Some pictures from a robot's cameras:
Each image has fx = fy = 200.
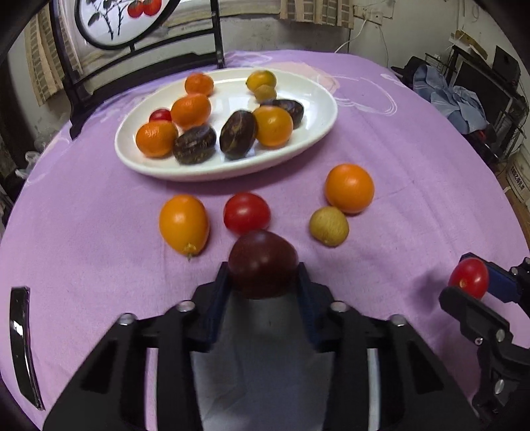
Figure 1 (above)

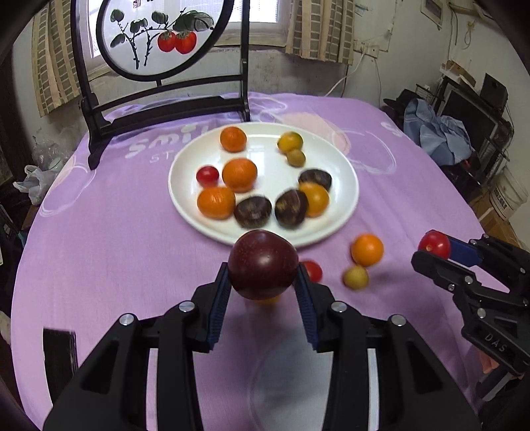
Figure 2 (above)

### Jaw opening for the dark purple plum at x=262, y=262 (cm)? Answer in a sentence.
In reality, the dark purple plum at x=262, y=262 is 3.8 cm wide.

